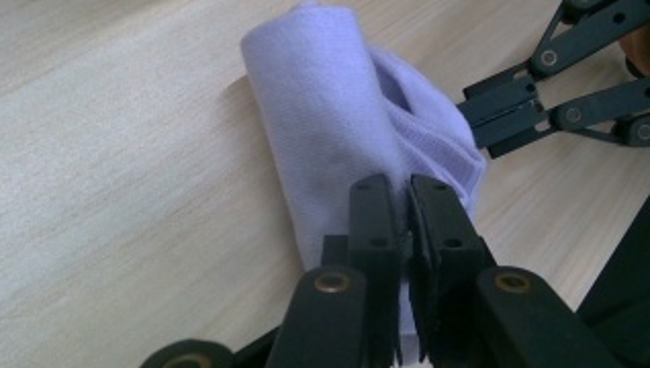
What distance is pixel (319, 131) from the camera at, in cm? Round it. ~10 cm.
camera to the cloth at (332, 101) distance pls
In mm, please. ~96 mm.
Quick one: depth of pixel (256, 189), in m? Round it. ~0.15 m.
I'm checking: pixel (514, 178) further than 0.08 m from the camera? Yes.
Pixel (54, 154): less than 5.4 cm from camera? No.
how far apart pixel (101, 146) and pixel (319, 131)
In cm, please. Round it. ~7 cm.
